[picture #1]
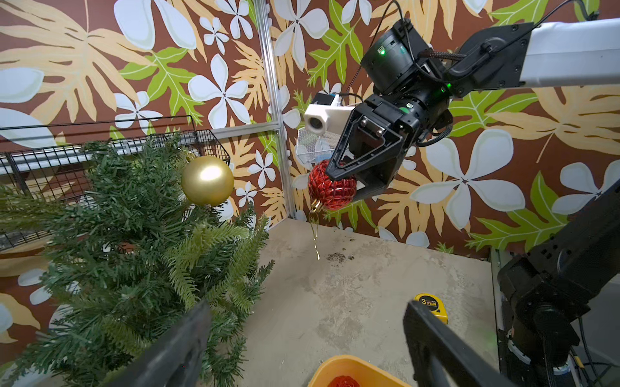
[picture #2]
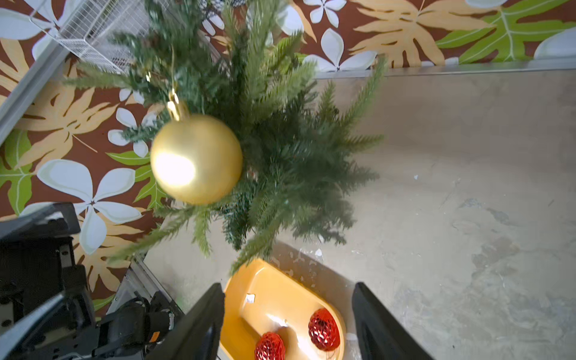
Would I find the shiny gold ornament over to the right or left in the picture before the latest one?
left
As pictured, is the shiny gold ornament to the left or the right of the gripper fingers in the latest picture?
left
